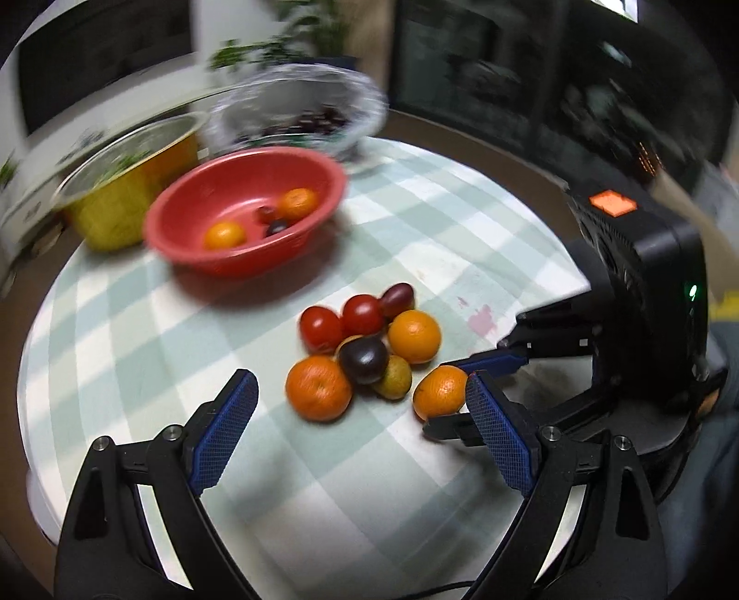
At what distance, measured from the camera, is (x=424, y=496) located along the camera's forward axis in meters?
0.134

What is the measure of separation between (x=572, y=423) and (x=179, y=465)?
15.0cm

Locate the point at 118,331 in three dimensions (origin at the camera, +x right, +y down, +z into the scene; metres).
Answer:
(-0.219, 0.032, 0.187)

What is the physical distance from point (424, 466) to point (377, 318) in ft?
0.332

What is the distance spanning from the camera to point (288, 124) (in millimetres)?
402

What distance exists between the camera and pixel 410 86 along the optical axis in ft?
7.072

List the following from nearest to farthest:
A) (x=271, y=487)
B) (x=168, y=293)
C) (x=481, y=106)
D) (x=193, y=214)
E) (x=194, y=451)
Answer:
(x=194, y=451) < (x=271, y=487) < (x=168, y=293) < (x=193, y=214) < (x=481, y=106)

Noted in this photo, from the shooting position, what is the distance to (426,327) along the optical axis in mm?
177

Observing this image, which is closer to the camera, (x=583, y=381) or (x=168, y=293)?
(x=583, y=381)

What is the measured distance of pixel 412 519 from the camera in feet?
0.409

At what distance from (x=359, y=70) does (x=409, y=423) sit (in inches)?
104.06

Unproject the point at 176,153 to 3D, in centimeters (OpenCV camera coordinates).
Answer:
(-20.2, -15.6, 23.5)

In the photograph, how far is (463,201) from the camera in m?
0.337

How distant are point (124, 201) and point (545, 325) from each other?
0.393 meters

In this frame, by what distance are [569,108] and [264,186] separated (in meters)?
2.258

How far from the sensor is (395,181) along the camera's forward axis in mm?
358

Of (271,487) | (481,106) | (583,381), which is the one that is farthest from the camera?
(481,106)

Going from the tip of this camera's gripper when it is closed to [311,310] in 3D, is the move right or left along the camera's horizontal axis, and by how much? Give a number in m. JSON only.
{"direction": "left", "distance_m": 0.032}

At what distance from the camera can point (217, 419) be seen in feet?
0.254

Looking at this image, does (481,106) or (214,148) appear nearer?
(214,148)

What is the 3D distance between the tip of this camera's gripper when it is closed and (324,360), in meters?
0.037

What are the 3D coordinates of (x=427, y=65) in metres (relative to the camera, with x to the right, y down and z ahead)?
(0.615, -2.126, 1.939)

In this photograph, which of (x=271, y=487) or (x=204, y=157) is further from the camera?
(x=204, y=157)

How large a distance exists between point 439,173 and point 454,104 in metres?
2.382

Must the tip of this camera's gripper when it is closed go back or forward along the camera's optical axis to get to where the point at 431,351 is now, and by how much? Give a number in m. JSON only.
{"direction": "forward", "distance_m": 0.044}

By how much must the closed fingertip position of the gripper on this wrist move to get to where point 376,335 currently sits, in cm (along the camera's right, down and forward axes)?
(1.2, -0.6, 7.3)

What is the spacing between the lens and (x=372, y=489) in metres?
0.137
